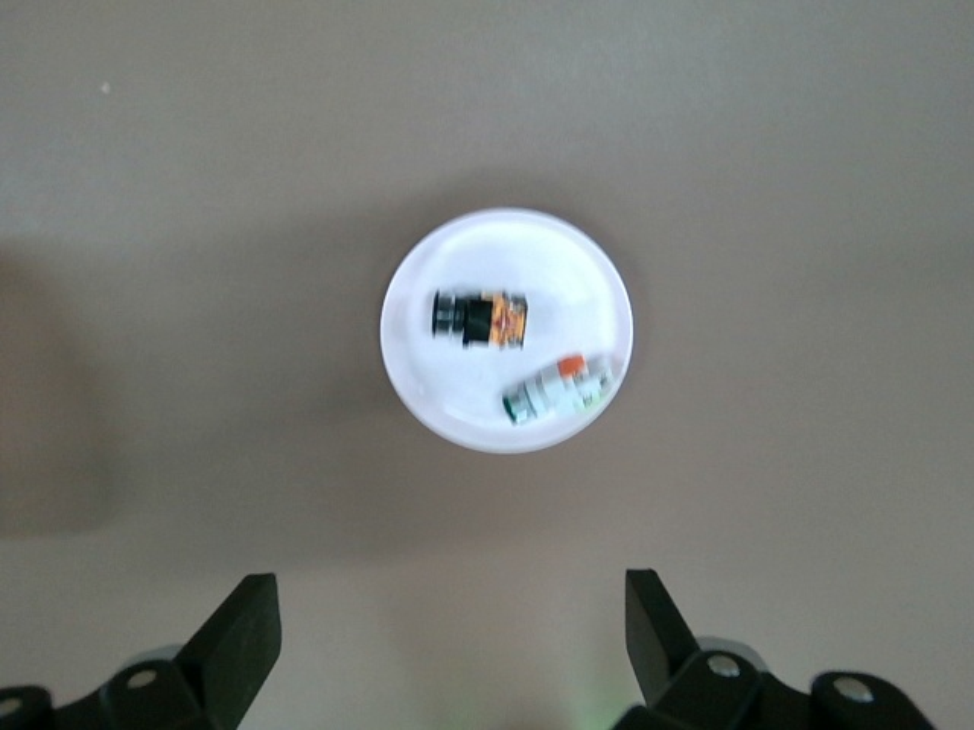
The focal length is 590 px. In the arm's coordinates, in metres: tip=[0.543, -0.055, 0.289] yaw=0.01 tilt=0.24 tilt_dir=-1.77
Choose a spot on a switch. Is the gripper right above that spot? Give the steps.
Switch: at (478, 318)
Where the gripper would land: (490, 315)
Error right in the picture ≈ -0.009 m
Error up in the picture ≈ -0.003 m
Picture right, in the arm's axes = (cos(yaw), sin(yaw)) = (cos(0.01), sin(0.01)) = (1.000, 0.010)
Picture up, in the arm's axes = (-sin(yaw), cos(yaw)) = (-0.010, 1.000)
Move = error right × picture right + error up × picture up = -0.009 × (1.000, 0.010) + (-0.003) × (-0.010, 1.000) = (-0.009, -0.003) m
Goal = tip + move = (0.543, -0.055) + (-0.009, -0.003) = (0.534, -0.058) m
Length of the move = √((-0.009)² + (-0.003)²) = 0.009 m
Lined up (within 0.02 m)? 0.009 < 0.02, so yes
